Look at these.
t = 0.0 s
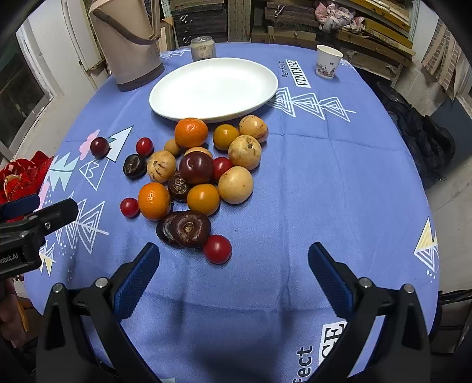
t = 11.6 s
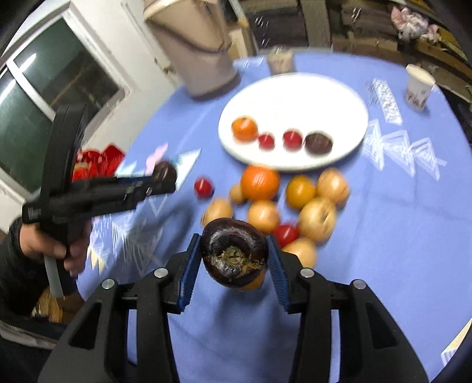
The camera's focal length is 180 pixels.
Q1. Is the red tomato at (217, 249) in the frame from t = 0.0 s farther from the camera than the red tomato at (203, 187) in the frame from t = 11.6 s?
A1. No

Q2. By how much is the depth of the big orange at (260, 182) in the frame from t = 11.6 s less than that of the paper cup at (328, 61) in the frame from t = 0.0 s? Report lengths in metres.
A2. 0.119 m

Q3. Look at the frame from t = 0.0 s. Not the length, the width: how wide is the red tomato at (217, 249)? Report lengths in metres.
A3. 0.031 m

